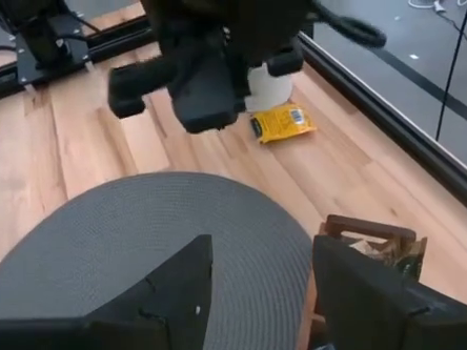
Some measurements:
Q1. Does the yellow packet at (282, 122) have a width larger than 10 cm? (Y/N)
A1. N

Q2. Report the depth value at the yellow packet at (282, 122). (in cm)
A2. Roughly 44.0 cm.

